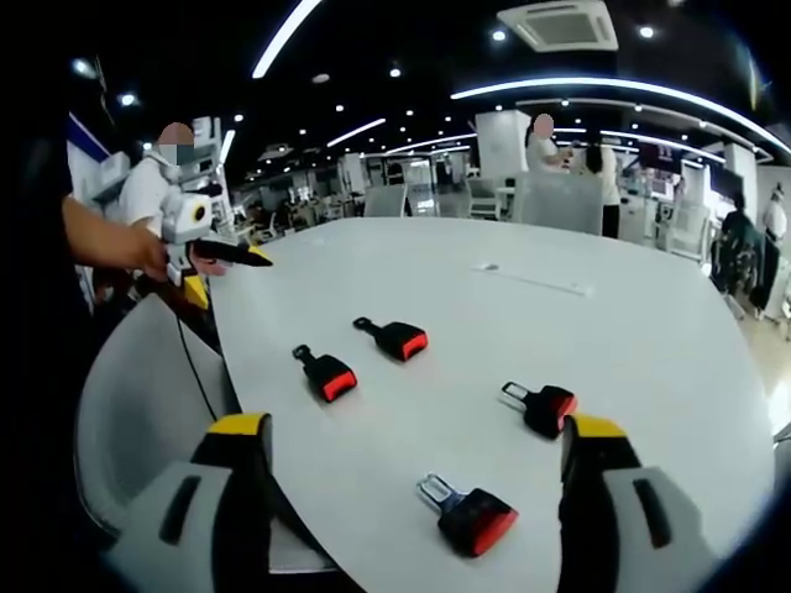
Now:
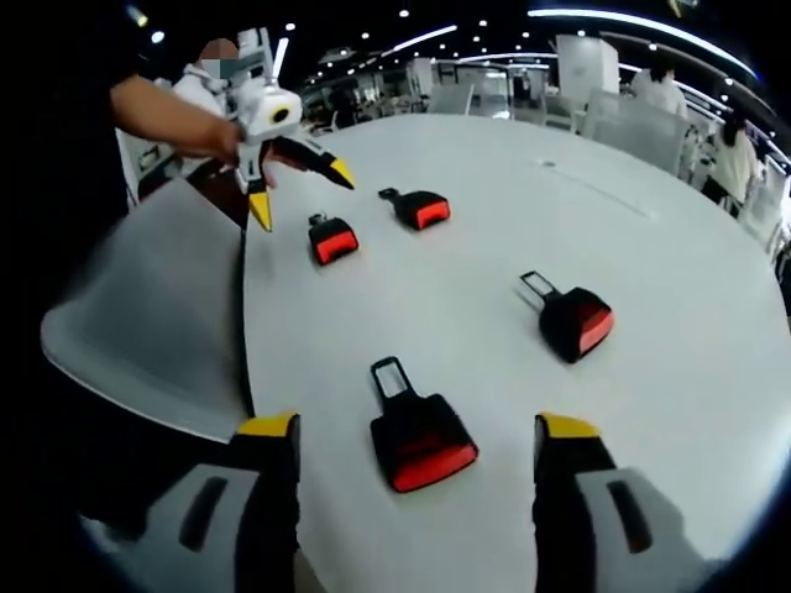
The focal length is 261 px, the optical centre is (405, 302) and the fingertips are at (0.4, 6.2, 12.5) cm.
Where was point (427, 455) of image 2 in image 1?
[487, 526]
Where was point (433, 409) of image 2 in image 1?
[478, 498]
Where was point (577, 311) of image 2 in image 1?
[551, 404]
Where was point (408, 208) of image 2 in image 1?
[391, 341]
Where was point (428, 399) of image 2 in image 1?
[471, 494]
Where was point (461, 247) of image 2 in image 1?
[444, 371]
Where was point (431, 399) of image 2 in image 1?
[473, 493]
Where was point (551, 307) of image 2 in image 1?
[531, 405]
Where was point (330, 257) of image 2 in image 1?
[335, 395]
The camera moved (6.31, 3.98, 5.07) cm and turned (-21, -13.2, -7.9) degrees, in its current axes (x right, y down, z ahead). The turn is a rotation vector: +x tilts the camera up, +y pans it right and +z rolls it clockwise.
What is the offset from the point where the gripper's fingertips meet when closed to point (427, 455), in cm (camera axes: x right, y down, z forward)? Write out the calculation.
Match in image 1: (487, 526)
Lens distortion: too large to triangulate
Depth ≈ 11.3 cm
Right of the camera ≈ 1.1 cm
Down from the camera ≈ 7.6 cm
From the fingertips = (right, down, depth) - fingertips = (1.1, 7.6, 11.3) - (0.4, 6.2, 12.5) = (0.7, 1.4, -1.2) cm
Between the fingers? maybe
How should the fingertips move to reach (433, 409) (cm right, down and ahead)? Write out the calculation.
Match in image 1: (478, 498)
Lens distortion: too large to triangulate
Depth ≈ 13.2 cm
Right of the camera ≈ 1.5 cm
Down from the camera ≈ 5.8 cm
From the fingertips = (right, down, depth) - fingertips = (1.5, 5.8, 13.2) - (0.4, 6.2, 12.5) = (1.1, -0.4, 0.7) cm
Between the fingers? maybe
